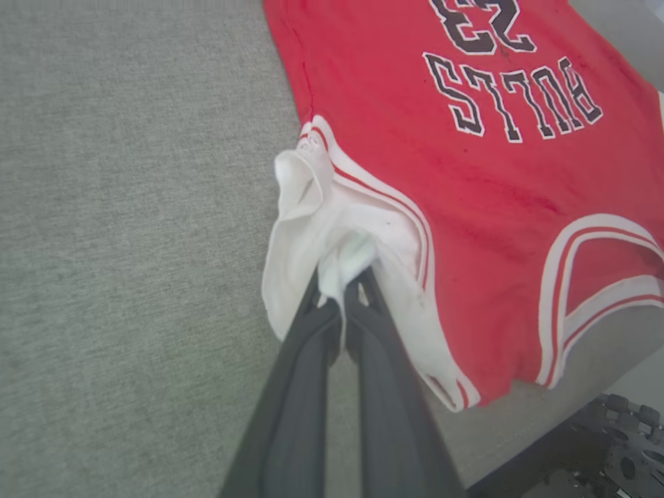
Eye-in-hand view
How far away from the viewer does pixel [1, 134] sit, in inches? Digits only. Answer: 5.9
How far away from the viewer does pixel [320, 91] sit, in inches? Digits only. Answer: 7.7
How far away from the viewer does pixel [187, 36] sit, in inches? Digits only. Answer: 7.5
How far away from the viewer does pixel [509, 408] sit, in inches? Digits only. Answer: 7.1
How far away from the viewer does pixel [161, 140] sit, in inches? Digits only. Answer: 6.5
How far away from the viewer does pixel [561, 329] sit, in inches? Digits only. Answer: 7.2
